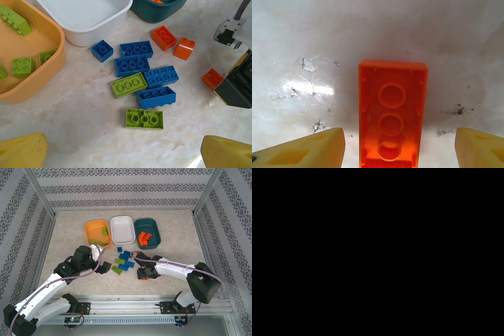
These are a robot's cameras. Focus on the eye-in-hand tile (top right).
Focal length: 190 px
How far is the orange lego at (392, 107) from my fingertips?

17 millimetres

